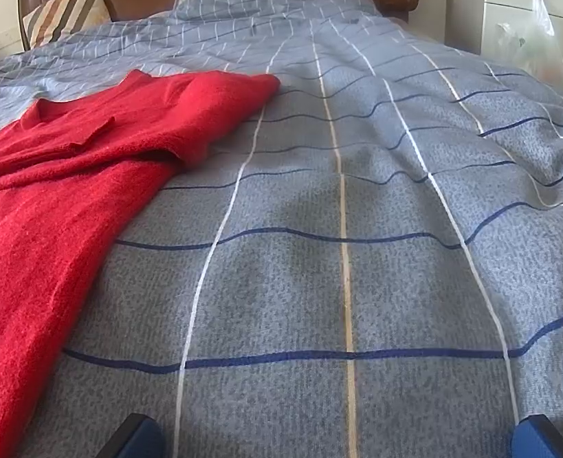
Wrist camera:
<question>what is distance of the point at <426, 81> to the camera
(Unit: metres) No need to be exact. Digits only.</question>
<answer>0.29</answer>
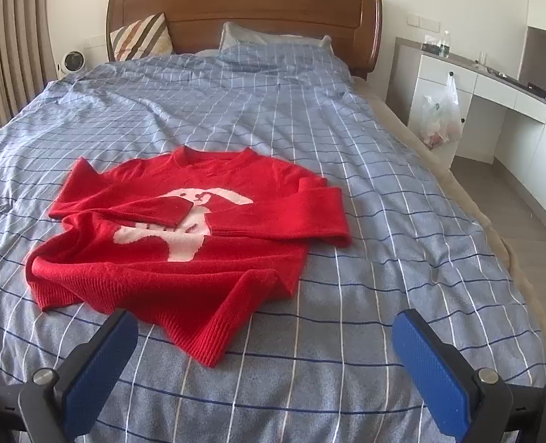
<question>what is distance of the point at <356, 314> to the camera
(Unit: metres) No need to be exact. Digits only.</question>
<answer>0.32</answer>
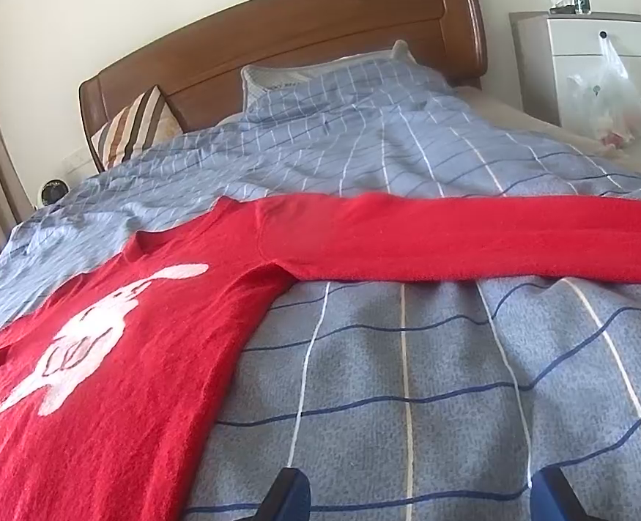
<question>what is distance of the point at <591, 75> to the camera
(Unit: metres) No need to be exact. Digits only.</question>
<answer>1.32</answer>
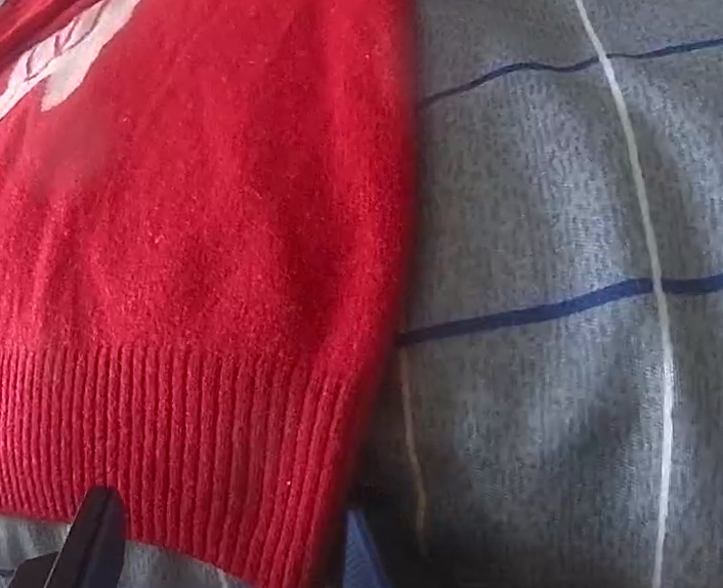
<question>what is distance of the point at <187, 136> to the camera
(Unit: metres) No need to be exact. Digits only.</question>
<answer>0.16</answer>
